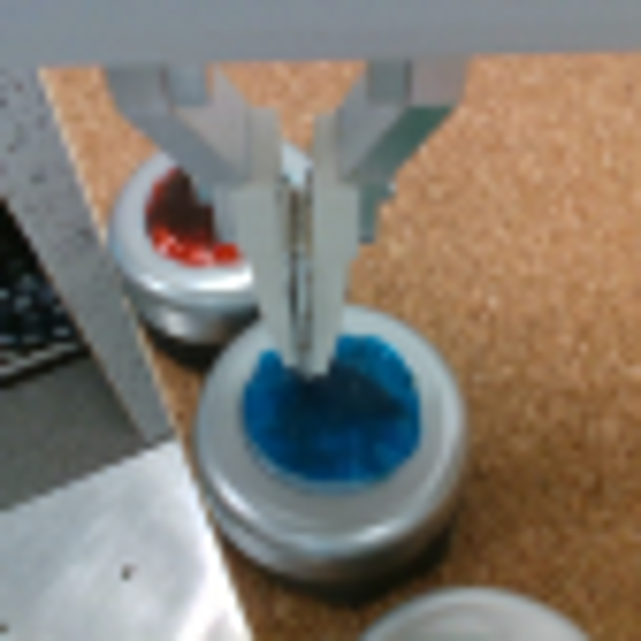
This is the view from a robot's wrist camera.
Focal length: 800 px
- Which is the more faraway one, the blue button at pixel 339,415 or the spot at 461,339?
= spot at 461,339
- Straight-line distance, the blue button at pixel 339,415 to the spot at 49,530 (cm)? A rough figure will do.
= 58
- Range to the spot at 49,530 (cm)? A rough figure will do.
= 69
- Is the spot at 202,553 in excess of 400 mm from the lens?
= yes
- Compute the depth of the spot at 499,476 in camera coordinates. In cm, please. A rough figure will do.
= 22
